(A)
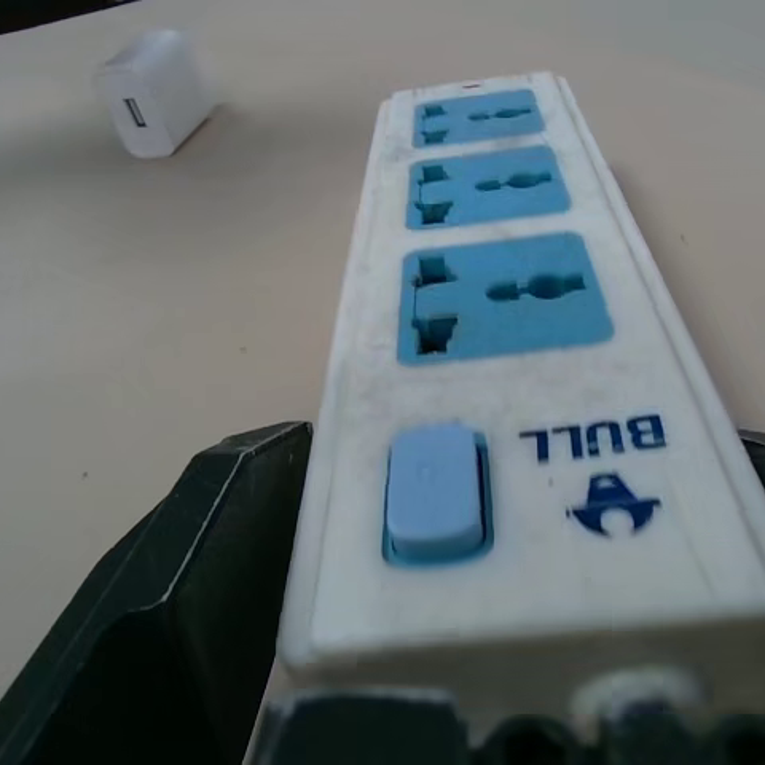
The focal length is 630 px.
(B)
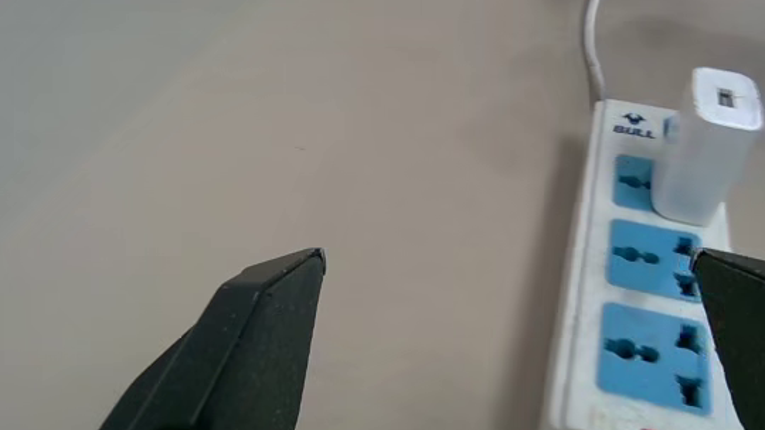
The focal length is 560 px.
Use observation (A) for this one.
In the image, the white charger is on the left.
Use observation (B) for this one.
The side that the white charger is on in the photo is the right.
